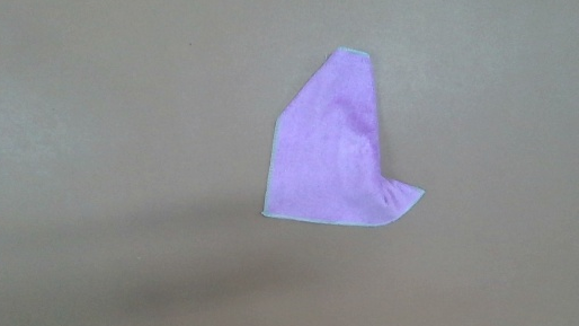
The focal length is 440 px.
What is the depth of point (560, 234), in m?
0.626
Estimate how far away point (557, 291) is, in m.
0.645
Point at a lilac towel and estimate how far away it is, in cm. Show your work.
Pixel: (336, 147)
Edges: (340, 225), (362, 52)
Size in pixels = √((362 − 340)² + (225 − 52)²) = 174 px
Physical size ≈ 23.3 cm
Distance = focal length × physical size ÷ size in pixels = 440 × 23.3 ÷ 174 = 58.9 cm
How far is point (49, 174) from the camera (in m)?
0.606
